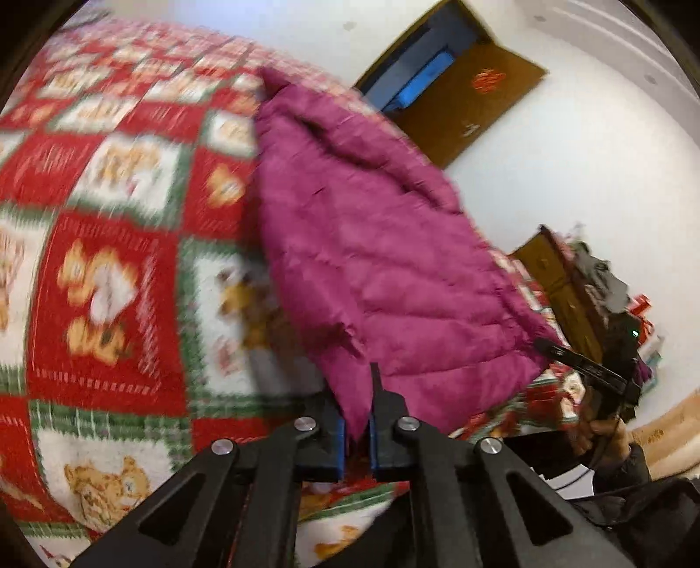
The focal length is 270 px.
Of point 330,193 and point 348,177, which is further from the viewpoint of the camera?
point 348,177

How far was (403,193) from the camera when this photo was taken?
334 mm

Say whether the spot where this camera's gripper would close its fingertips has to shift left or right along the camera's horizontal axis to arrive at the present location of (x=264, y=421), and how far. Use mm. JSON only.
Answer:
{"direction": "left", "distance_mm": 36}

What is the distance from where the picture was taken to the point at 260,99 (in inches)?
11.44

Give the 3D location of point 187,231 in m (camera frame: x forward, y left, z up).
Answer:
(0.122, 0.090, 0.038)

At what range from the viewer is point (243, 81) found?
1.000 ft

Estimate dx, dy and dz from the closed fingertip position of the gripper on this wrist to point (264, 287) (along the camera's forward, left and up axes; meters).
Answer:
(0.005, 0.046, 0.042)

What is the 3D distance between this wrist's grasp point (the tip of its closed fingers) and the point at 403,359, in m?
0.046

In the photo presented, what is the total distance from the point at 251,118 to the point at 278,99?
0.042 metres

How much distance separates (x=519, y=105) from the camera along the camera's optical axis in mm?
1587

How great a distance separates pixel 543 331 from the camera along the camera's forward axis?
0.294 m

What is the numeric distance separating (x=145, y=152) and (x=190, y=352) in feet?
0.498

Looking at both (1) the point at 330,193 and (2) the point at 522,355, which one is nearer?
(1) the point at 330,193

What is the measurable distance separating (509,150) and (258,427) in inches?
98.56

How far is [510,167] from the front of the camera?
68.39 inches

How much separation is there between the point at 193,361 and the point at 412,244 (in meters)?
0.215

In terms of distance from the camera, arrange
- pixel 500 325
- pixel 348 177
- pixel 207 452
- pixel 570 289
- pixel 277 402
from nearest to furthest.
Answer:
pixel 207 452 → pixel 277 402 → pixel 348 177 → pixel 500 325 → pixel 570 289

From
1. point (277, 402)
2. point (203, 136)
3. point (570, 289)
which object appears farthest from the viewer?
point (570, 289)

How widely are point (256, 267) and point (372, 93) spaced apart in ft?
15.119

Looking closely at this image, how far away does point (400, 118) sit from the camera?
98.56 inches

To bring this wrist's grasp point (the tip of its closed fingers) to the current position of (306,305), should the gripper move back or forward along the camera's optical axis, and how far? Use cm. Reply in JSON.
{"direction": "back", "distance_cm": 2.4}

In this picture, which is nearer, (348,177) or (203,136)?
(203,136)

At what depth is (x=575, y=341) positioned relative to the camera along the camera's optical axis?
3.281 ft

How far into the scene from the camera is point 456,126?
79.26 inches

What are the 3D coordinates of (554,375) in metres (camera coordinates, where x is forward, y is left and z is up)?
(0.348, -0.340, -0.127)

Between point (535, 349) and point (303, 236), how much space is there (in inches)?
12.58

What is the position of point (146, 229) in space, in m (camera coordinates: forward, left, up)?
(0.106, 0.108, 0.037)
